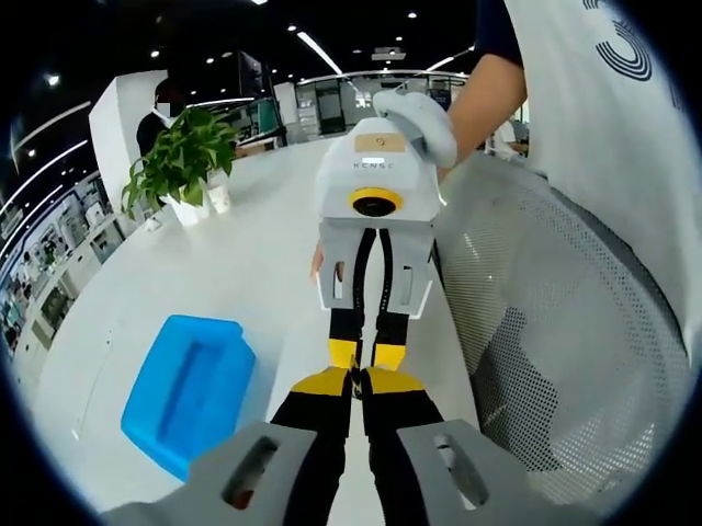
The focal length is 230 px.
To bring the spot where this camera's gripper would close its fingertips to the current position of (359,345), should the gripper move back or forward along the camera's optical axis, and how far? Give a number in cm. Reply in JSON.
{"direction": "forward", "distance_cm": 3.7}

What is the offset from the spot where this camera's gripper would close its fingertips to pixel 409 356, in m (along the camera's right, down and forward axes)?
(0.050, 0.031, 0.096)

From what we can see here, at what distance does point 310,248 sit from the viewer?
381 millimetres

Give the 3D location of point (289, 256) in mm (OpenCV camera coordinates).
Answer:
(-108, -14, 368)

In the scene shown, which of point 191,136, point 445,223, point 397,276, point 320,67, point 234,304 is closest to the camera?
point 397,276

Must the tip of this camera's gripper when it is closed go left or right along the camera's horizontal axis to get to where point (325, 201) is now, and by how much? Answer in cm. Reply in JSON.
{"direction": "left", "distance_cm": 2.0}

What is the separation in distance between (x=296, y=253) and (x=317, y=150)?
3.231ft

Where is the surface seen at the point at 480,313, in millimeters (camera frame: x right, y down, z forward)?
(143, 55, 232)

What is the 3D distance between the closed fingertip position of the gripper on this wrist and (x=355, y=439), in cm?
9.4

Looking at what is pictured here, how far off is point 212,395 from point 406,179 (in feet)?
0.68

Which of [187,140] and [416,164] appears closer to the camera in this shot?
[416,164]

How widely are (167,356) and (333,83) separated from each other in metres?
6.44

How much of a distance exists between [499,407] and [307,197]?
0.57 m

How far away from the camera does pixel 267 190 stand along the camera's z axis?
68.3 centimetres

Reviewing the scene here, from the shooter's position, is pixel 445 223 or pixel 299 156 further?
pixel 299 156

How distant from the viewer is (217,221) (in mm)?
547

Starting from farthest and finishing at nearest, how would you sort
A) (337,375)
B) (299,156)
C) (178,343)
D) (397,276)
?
1. (299,156)
2. (178,343)
3. (397,276)
4. (337,375)

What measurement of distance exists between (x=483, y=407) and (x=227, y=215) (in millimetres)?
680

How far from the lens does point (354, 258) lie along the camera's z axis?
160 millimetres

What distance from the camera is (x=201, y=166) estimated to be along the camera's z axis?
1.555 ft

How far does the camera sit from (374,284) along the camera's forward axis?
298 mm

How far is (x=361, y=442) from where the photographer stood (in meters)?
0.15

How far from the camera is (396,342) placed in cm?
14.6

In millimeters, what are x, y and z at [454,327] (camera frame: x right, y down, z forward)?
(107, 67, 228)

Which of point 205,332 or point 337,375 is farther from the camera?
point 205,332

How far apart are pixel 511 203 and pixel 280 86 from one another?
6.63m

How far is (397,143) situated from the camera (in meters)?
0.10
